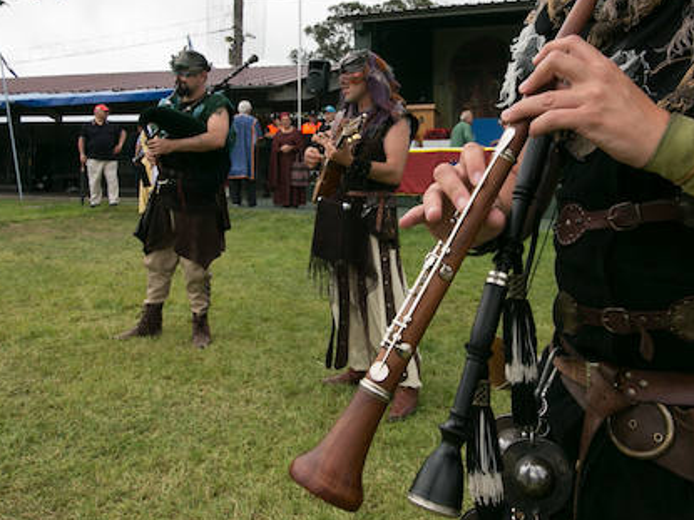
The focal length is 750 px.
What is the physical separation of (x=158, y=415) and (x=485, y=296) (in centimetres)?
388

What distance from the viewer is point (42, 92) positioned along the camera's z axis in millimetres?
22294

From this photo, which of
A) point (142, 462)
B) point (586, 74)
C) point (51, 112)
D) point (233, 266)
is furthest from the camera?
point (51, 112)

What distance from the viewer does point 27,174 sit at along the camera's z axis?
24.6 meters

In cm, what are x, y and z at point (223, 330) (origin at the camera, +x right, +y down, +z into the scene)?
(-104, 58, 668)

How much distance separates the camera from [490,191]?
4.26 feet

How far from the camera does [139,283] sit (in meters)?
8.74

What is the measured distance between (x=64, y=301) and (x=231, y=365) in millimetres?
2903

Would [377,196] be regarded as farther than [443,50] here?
No

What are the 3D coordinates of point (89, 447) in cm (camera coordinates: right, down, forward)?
(-137, 99, 437)

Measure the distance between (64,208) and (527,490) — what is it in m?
17.2

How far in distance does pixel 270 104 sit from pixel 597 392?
19.3 metres

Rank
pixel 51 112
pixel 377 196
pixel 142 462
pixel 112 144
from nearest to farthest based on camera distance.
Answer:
pixel 142 462 → pixel 377 196 → pixel 112 144 → pixel 51 112

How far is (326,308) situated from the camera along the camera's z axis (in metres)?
7.45

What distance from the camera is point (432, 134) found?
1536cm

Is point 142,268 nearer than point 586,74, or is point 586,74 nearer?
point 586,74

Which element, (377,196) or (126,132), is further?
(126,132)

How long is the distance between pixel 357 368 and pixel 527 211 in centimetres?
395

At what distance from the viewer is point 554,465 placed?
4.03ft

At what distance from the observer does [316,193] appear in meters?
5.06

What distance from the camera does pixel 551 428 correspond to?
1438mm

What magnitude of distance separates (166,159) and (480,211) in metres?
5.05

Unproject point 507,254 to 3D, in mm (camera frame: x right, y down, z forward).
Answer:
(287, -11, 1318)
